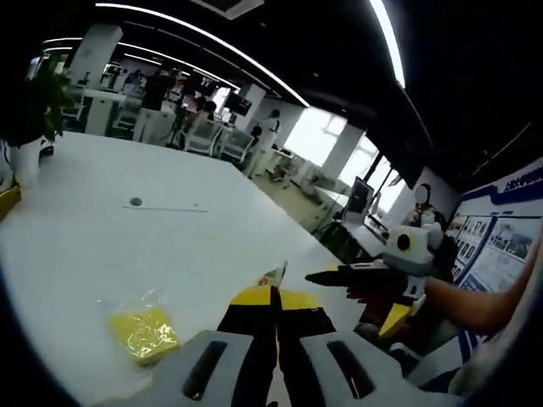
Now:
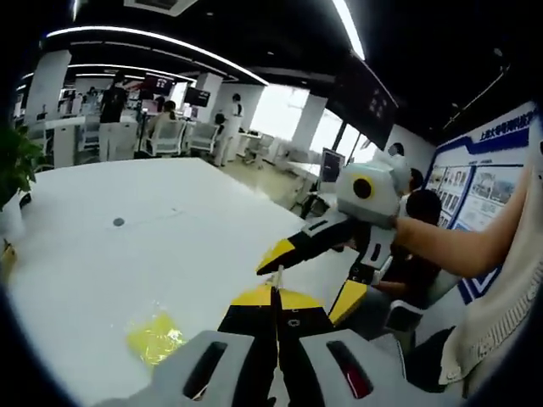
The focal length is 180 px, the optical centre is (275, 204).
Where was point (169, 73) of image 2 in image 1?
[214, 75]
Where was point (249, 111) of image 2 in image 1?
[285, 129]
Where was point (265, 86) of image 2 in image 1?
[305, 107]
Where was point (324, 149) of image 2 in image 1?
[357, 178]
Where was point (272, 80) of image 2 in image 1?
[313, 104]
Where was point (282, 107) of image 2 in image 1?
[318, 132]
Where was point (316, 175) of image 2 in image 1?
[342, 204]
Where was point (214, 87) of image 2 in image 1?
[256, 99]
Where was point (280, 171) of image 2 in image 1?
[305, 195]
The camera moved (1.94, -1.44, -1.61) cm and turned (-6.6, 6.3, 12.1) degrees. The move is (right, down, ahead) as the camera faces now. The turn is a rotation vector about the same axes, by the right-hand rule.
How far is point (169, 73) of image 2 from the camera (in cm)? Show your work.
In image 1: (214, 75)
Lens distortion: too large to triangulate
Estimated depth ≈ 428.2 cm
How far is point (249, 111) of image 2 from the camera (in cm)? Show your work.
In image 1: (285, 129)
Lens distortion: too large to triangulate
Estimated depth ≈ 529.7 cm
